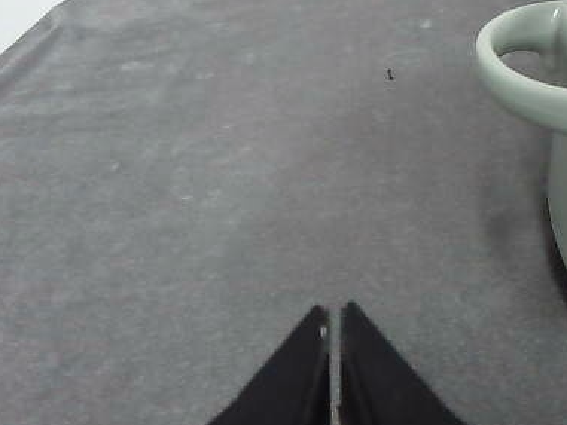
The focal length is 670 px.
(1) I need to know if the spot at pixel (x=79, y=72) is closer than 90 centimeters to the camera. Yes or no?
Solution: Yes
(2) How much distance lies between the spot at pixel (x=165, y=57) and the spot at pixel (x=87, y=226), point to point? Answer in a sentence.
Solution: The Euclidean distance from the spot at pixel (x=165, y=57) to the spot at pixel (x=87, y=226) measures 23.2 centimeters.
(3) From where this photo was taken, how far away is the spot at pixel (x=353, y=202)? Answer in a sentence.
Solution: From the viewpoint of this photo, the spot at pixel (x=353, y=202) is 35.9 centimeters away.
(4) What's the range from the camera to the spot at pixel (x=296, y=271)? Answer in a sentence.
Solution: Judging by eye, the spot at pixel (x=296, y=271) is 32.5 centimeters from the camera.
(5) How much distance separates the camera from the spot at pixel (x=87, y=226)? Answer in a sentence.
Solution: Seen from the camera, the spot at pixel (x=87, y=226) lies at a depth of 38.8 centimeters.
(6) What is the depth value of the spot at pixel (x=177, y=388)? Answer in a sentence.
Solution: The distance from the camera to the spot at pixel (x=177, y=388) is 28.4 centimeters.
